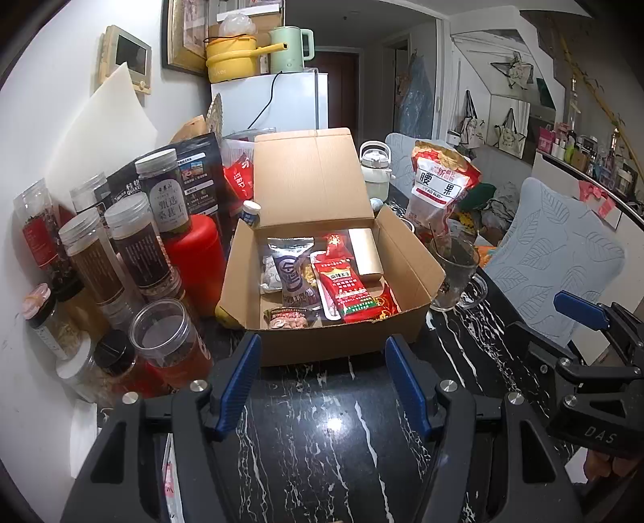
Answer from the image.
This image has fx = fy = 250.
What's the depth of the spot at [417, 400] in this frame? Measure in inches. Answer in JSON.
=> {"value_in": 3}
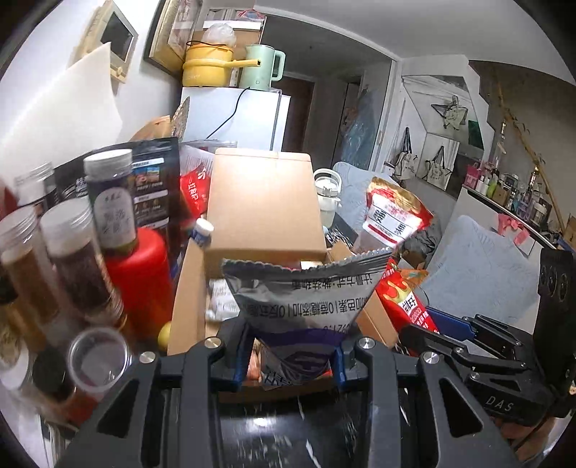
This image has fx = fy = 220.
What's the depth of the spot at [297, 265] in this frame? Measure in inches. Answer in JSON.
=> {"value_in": 17}
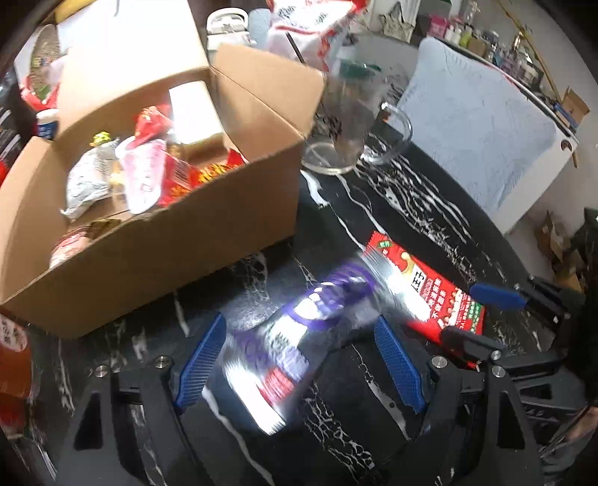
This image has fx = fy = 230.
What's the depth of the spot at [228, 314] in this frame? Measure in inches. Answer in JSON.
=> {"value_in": 6}
